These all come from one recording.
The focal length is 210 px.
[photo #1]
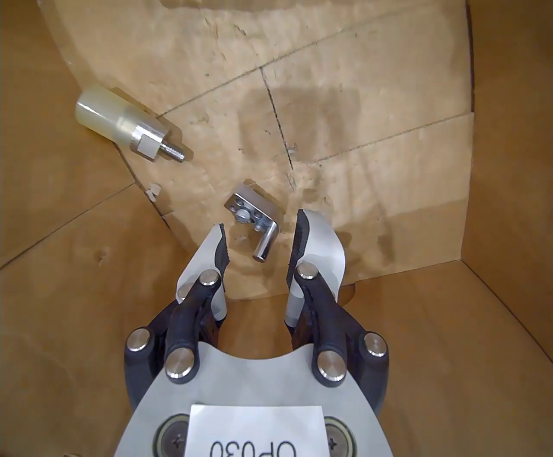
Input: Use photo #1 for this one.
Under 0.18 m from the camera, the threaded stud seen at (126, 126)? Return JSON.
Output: {"result": true}
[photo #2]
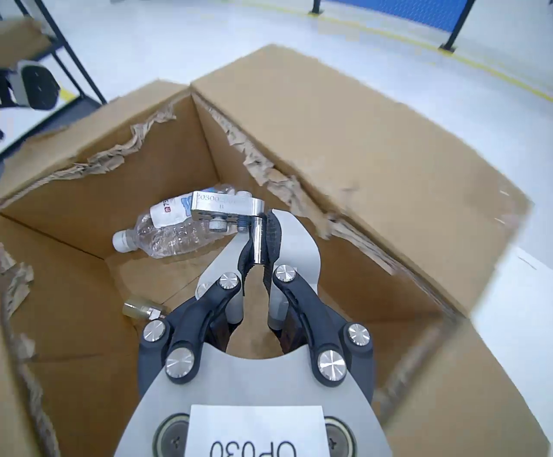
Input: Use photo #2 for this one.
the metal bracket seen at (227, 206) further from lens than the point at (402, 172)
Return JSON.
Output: {"result": false}
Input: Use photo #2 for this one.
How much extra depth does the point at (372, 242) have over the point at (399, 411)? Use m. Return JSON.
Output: {"result_m": 0.036}
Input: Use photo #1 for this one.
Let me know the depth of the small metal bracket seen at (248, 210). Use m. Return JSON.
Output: {"result_m": 0.136}
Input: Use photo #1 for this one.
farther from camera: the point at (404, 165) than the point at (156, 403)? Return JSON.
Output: {"result": true}
